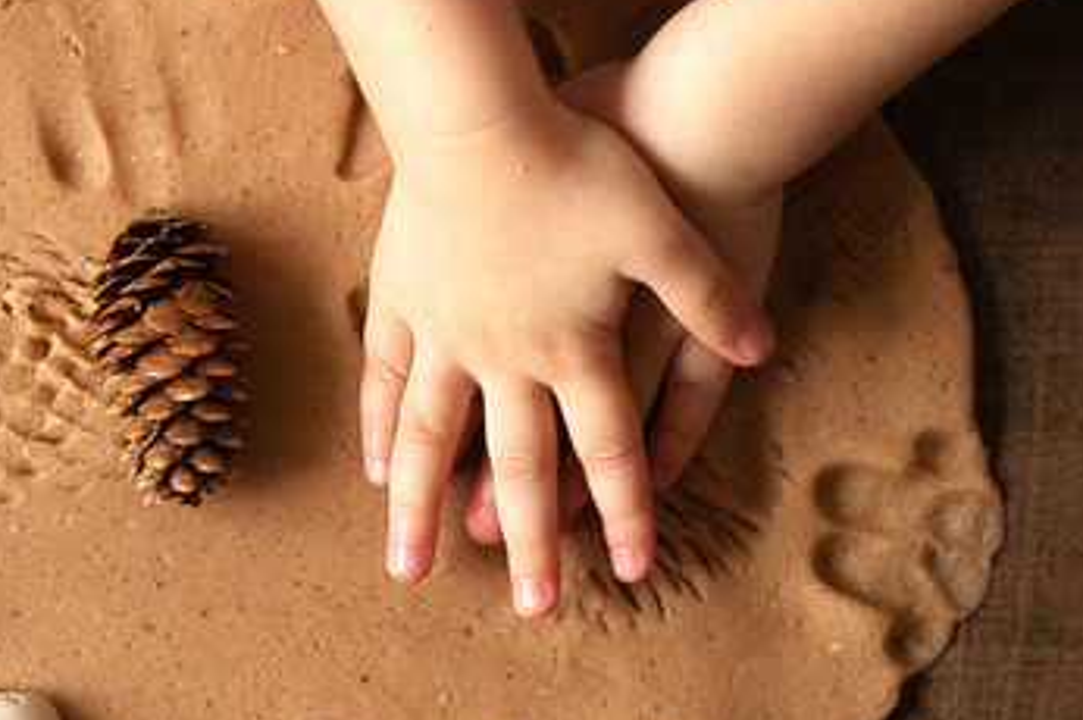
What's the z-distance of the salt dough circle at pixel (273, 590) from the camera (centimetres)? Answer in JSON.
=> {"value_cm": 49.7}
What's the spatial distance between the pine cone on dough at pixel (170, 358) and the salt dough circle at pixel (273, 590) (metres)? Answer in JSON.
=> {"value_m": 0.054}
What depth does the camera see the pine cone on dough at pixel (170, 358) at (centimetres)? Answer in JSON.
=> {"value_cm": 48.0}
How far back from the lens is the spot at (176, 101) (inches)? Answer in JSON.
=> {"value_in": 19.8}
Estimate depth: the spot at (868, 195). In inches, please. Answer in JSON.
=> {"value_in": 20.1}
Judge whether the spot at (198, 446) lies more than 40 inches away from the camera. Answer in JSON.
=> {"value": false}
